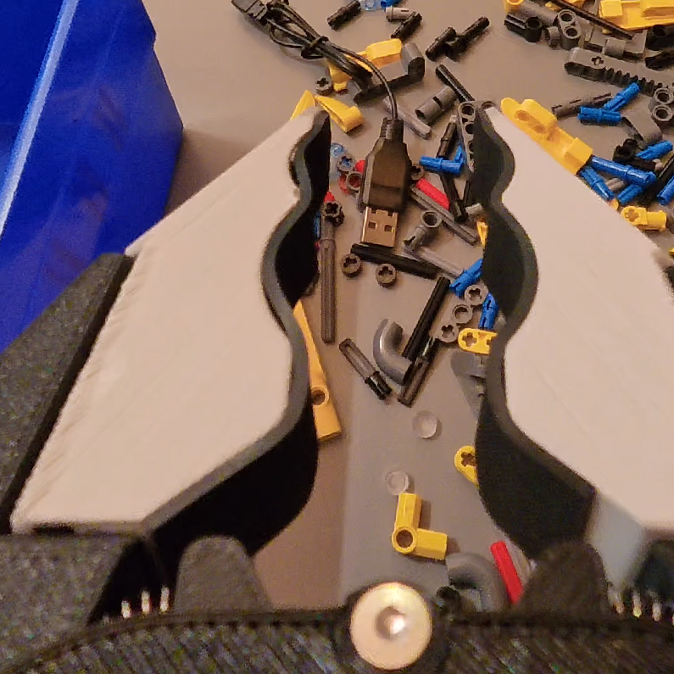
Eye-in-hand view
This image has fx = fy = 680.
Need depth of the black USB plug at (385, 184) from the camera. 9.4 in
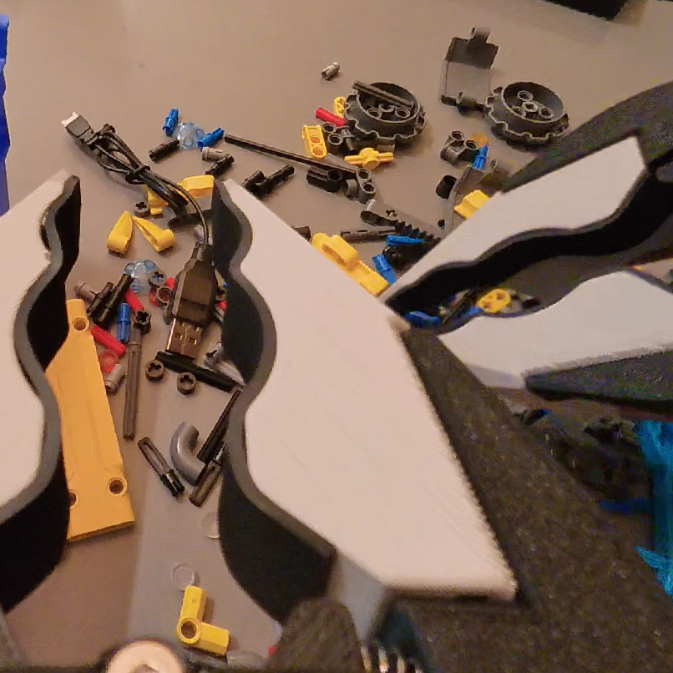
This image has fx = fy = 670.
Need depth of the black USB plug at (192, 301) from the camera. 10.2 in
